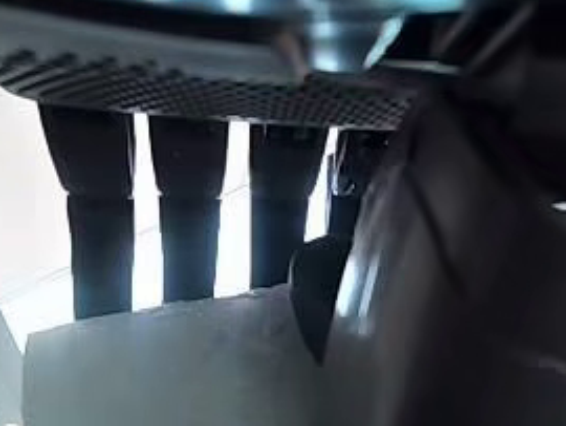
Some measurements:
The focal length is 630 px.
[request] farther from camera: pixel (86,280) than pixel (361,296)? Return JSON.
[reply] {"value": true}
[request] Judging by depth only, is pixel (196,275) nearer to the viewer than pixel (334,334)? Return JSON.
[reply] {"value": false}
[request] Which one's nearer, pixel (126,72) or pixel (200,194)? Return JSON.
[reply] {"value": "pixel (126,72)"}
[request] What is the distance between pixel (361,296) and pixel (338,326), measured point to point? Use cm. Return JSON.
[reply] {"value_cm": 0.6}
